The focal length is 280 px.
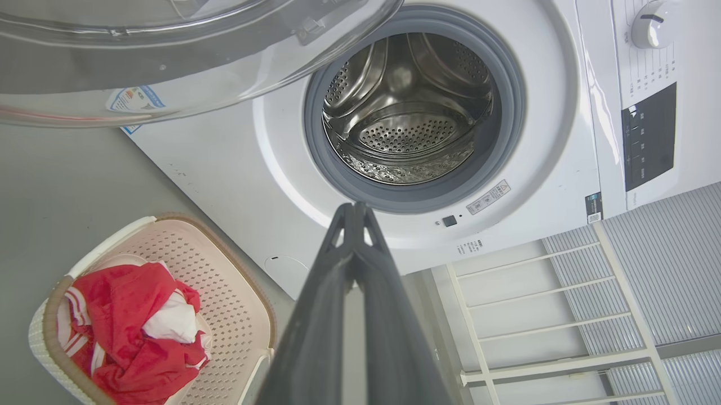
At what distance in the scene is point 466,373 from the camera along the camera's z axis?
191.1cm

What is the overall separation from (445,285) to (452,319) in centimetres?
24.2

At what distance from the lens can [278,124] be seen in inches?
18.49

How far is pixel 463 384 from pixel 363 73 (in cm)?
212.4

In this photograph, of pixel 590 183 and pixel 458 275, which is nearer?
pixel 590 183

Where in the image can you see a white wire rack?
(552,314)

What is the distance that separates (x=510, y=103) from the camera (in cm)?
40.4

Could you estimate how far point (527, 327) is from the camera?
5.816 feet

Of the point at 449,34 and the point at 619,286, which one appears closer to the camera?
the point at 449,34

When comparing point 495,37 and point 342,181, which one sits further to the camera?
point 342,181

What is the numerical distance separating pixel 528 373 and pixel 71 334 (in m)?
2.23

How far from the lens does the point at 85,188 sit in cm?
43.9

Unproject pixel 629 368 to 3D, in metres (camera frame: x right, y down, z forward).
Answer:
(1.567, 0.999, 1.499)

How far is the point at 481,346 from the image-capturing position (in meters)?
1.89

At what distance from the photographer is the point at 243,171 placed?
0.51 meters

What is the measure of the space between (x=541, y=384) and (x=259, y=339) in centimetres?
205.0

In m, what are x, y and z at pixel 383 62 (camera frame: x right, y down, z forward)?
(0.067, -0.357, 0.739)

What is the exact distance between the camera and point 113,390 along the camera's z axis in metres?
0.34
